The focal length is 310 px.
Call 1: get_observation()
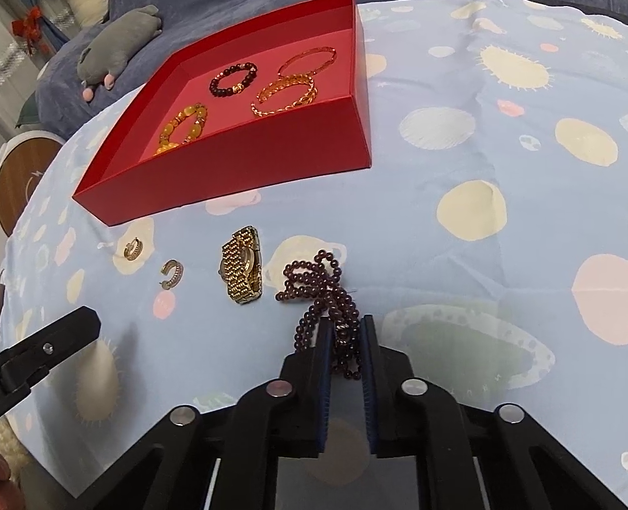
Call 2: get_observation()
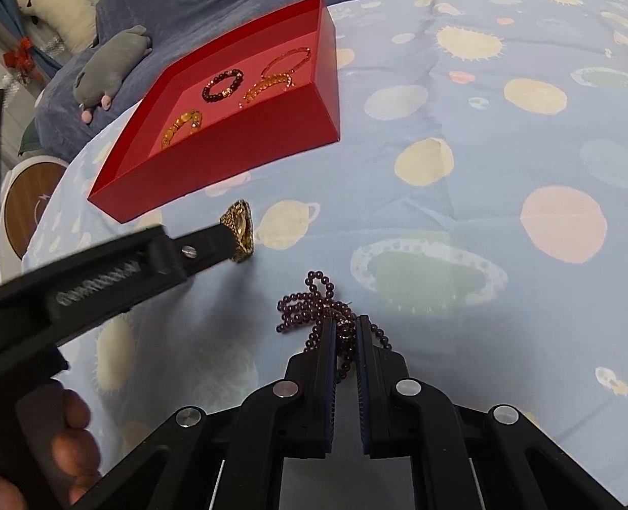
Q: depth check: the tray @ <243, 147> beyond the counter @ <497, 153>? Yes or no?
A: Yes
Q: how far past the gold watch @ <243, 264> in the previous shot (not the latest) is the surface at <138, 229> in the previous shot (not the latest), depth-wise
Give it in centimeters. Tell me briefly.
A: Roughly 6.0 centimetres.
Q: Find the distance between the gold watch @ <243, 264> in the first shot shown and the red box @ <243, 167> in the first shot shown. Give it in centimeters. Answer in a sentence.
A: It's about 5.8 centimetres.
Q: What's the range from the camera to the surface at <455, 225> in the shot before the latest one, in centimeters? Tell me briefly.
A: Around 13.7 centimetres.
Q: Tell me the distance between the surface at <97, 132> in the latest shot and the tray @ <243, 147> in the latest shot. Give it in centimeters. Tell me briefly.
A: Best guess: 116.7 centimetres.
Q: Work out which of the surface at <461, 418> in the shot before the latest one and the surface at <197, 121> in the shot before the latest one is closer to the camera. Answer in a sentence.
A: The surface at <461, 418> in the shot before the latest one is in front.
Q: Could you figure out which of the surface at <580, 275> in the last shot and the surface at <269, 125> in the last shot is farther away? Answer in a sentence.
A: It's the surface at <269, 125> in the last shot.
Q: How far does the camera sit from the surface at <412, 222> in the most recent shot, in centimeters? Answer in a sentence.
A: The camera is 15.1 centimetres from the surface at <412, 222> in the most recent shot.
